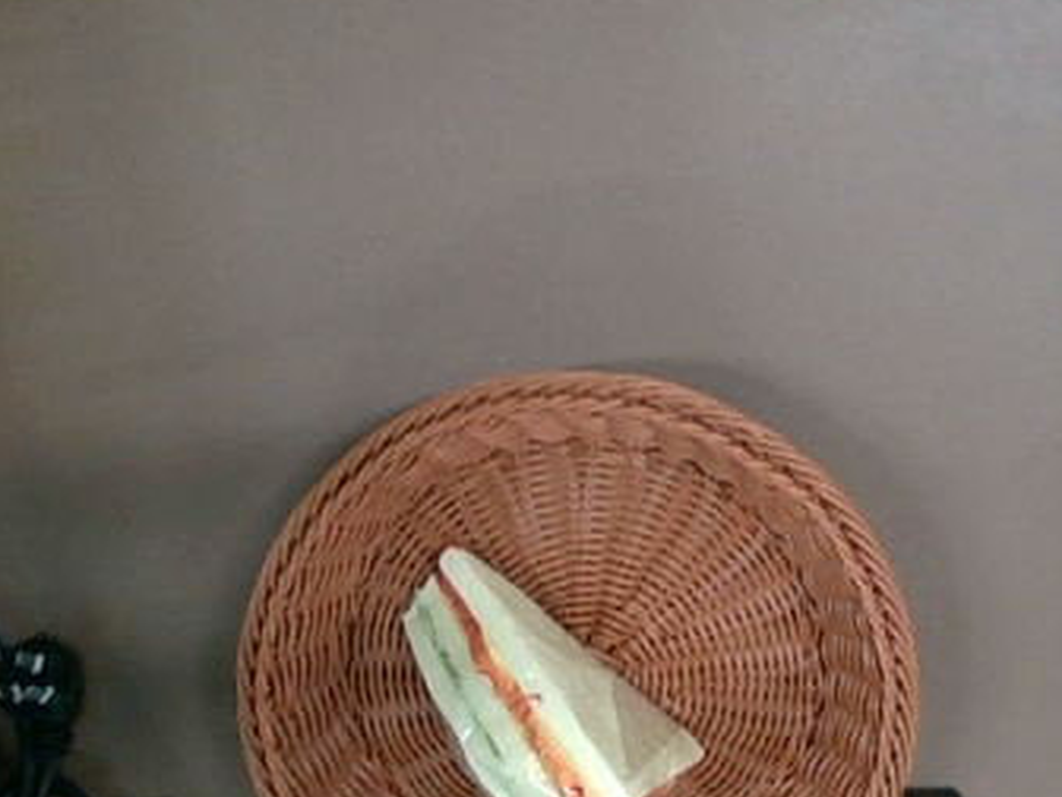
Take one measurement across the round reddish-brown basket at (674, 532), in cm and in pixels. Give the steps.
Actual size: about 28.9 cm
Edges: (241, 691), (915, 691)
Size in pixels = 915 - 241 = 674 px
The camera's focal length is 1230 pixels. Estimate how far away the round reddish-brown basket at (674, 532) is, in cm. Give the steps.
Distance from the camera = focal length * actual size / size in pixels = 1230 * 28.9 / 674 = 52.7 cm
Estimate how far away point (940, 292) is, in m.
0.552
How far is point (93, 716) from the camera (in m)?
0.585
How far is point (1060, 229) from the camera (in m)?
0.547
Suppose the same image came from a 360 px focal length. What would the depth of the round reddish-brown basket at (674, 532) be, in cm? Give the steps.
Distance from the camera = focal length * actual size / size in pixels = 360 * 28.9 / 674 = 15.4 cm
